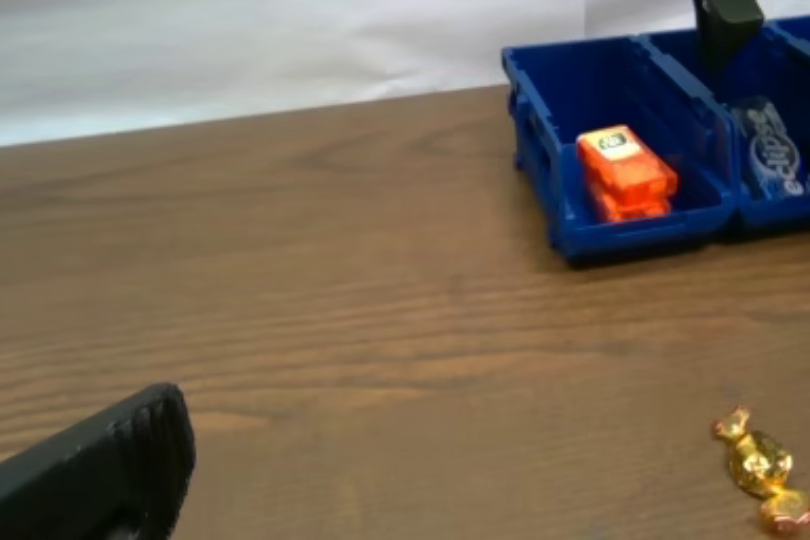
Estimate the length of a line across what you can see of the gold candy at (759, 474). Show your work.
Actual span ≈ 2.4 cm
Opposite edges: (741, 487), (790, 454)
Span in the image = √((790 − 741)² + (487 − 454)²) = 59 px
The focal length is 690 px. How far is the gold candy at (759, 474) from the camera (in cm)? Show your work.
Distance from the camera = focal length × actual span ÷ span in the image = 690 × 2.4 ÷ 59 = 28.1 cm
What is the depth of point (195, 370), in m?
0.34
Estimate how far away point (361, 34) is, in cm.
58.5
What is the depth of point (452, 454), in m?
0.29
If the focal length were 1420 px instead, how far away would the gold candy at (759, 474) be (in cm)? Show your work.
Distance from the camera = focal length × actual span ÷ span in the image = 1420 × 2.4 ÷ 59 = 57.8 cm
